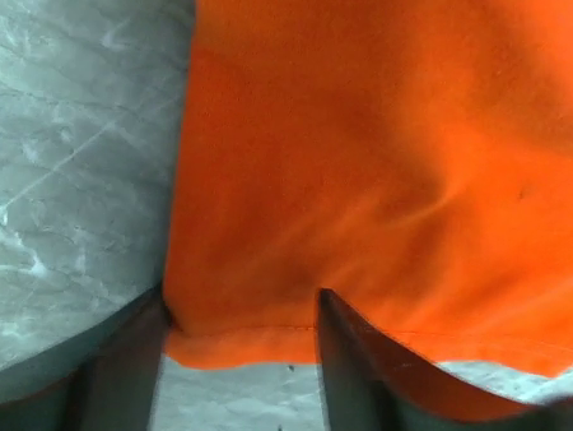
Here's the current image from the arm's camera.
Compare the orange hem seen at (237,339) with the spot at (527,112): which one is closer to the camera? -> The spot at (527,112).
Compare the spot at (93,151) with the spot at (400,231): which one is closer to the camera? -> The spot at (93,151).
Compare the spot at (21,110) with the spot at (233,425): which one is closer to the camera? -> The spot at (21,110).
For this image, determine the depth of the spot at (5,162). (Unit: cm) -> 11.4 cm.
